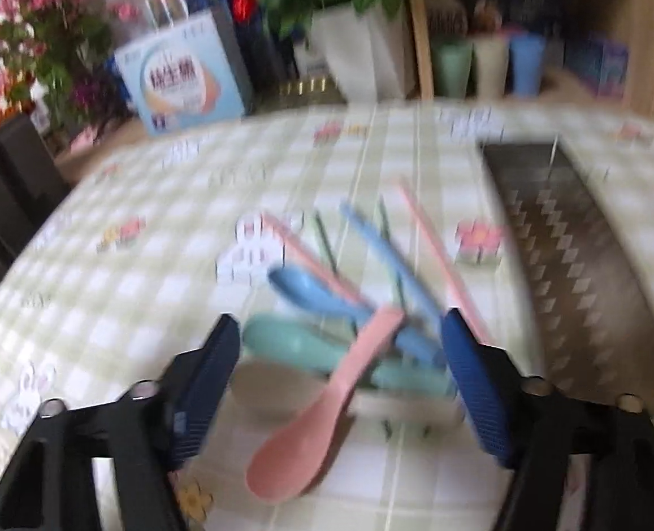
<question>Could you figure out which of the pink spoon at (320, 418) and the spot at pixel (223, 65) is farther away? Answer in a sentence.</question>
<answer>It would be the spot at pixel (223, 65).</answer>
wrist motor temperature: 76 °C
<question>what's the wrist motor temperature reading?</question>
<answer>the wrist motor is at 76 °C.</answer>
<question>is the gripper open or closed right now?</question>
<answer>it's open</answer>
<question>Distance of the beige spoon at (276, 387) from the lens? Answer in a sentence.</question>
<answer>The camera is 22.0 centimetres from the beige spoon at (276, 387).</answer>
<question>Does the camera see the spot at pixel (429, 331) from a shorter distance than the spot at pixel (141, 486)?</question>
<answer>No</answer>
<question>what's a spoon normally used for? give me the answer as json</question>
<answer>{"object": "spoon", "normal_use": "eating, scooping or stirring food"}</answer>
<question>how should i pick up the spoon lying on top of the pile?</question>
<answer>grip it gently by the handle</answer>
